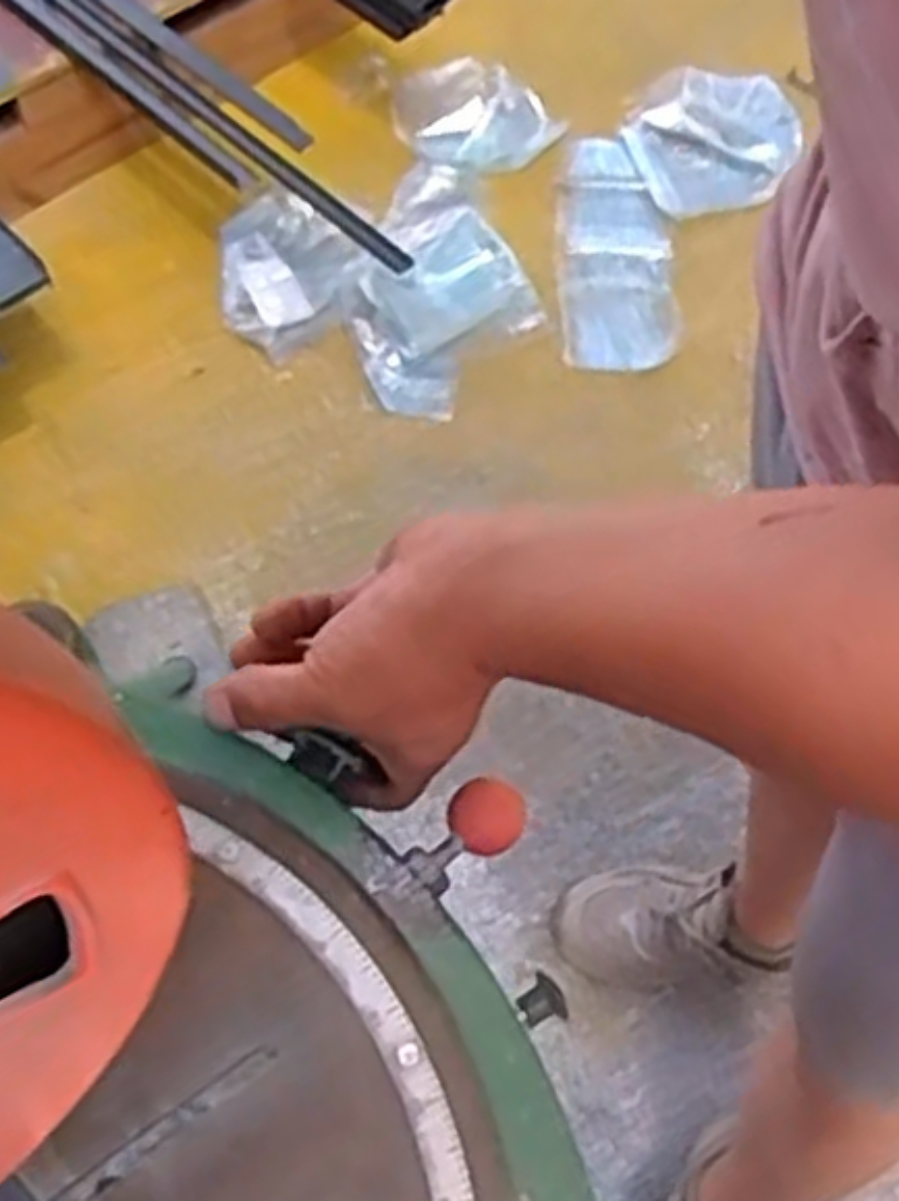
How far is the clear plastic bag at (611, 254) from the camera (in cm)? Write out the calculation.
Edges: (597, 136), (628, 373)
Actual span ≈ 29.3 cm
Span in pixels = √((628 - 597)² + (373 - 136)²) = 239 px
Focal length ≈ 1360 px
Distance from the camera = focal length × actual span / span in pixels = 1360 × 29.3 / 239 = 166.7 cm
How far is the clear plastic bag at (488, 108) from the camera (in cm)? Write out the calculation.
Edges: (395, 124), (564, 124)
Actual span ≈ 21.3 cm
Span in pixels = 564 - 395 = 169 px
Distance from the camera = focal length × actual span / span in pixels = 1360 × 21.3 / 169 = 171.4 cm
